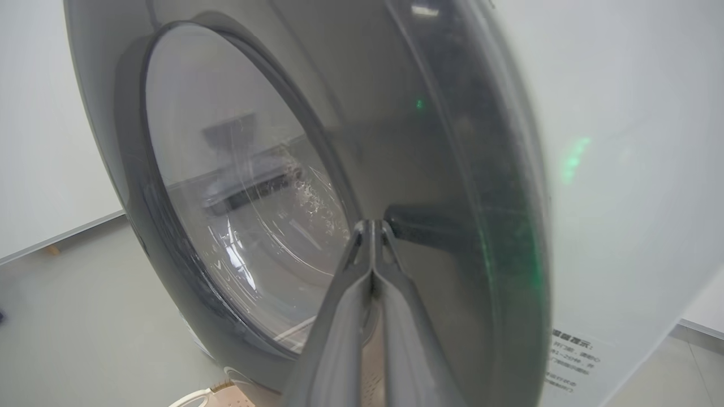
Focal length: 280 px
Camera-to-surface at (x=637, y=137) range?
3.6 in
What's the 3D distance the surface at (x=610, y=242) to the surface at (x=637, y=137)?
1.6 in
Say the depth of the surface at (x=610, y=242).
4.2 in
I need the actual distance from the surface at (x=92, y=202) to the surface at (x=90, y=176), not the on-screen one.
3.2 in
